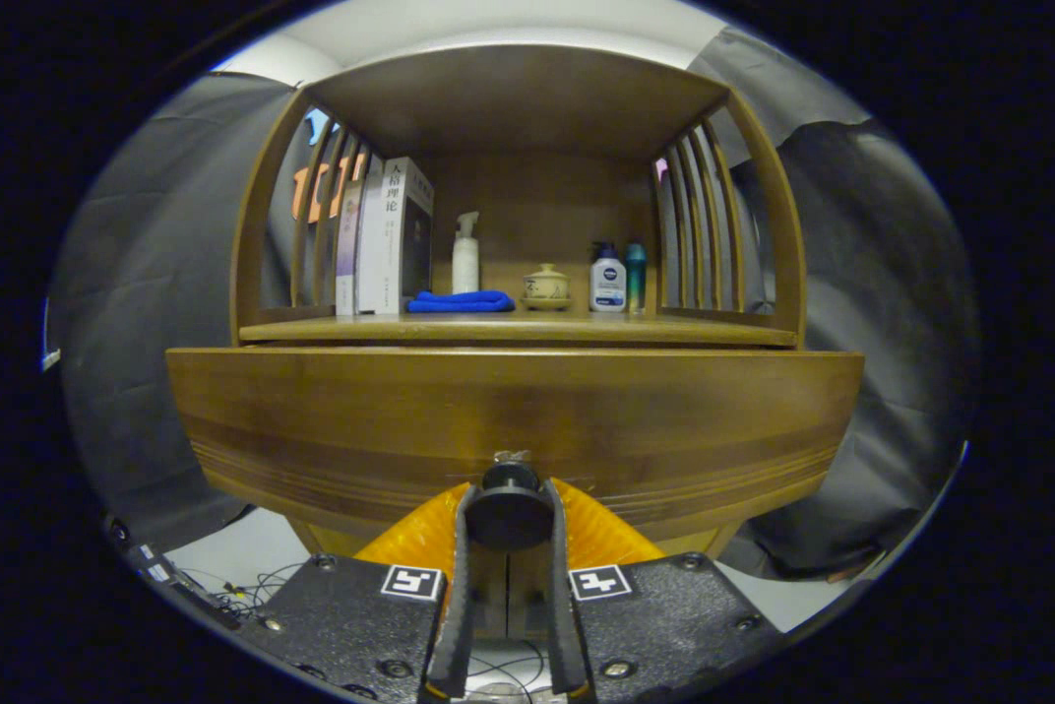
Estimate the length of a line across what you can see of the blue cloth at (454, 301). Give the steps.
True size: about 14.2 cm
Edges: (408, 302), (513, 300)
Apparent size = sqrt((513 - 408)^2 + (302 - 300)^2) = 105 px
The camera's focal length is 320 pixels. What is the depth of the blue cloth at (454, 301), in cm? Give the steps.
Distance from the camera = focal length * true size / apparent size = 320 * 14.2 / 105 = 43.3 cm
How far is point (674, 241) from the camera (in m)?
0.470
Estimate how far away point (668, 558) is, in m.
0.061
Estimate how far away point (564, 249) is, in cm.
53.4
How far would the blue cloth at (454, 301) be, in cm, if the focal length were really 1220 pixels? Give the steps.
Distance from the camera = focal length * true size / apparent size = 1220 * 14.2 / 105 = 165.0 cm
